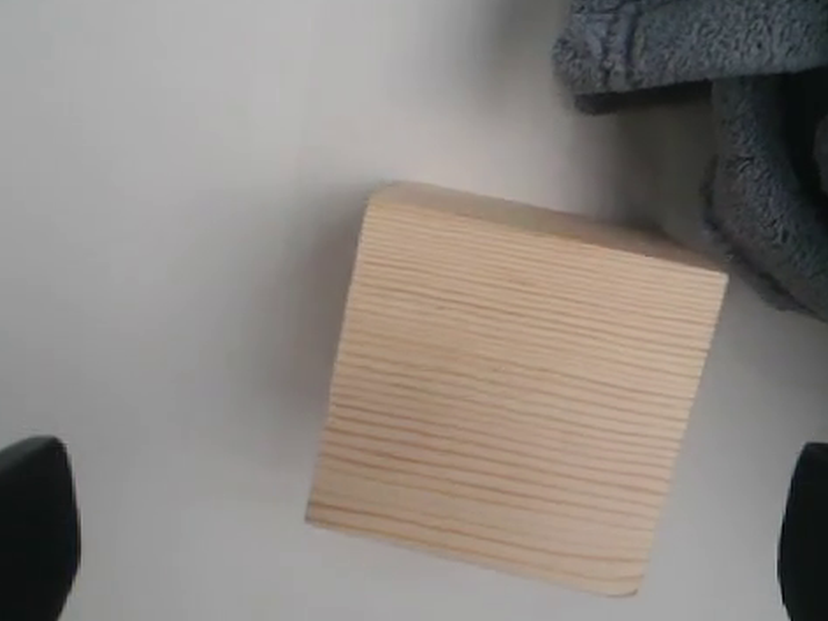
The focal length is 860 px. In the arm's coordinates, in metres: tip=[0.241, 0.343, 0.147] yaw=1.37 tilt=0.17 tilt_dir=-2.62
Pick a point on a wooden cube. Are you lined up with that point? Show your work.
Wooden cube: pixel (517, 384)
Spot straight below the gripper: (456, 384)
Offset right in the image ≈ 0.013 m
Offset up in the image ≈ 0.001 m
Image right, in the arm's axes = (cos(yaw), sin(yaw)) = (cos(1.37), sin(1.37)) = (0.199, 0.980)
Image up, in the arm's axes = (-sin(yaw), cos(yaw)) = (-0.980, 0.199)
Move = offset right * image right + offset up * image up = 0.013 * (0.199, 0.980) + 0.001 * (-0.980, 0.199) = (0.002, 0.013) m
Goal = tip + move = (0.241, 0.343) + (0.002, 0.013) = (0.243, 0.356) m
Distance to move = sqrt(0.002^2 + 0.013^2) = 0.013 m
Lined up (within 0.02 m)? 0.013 < 0.02, so yes
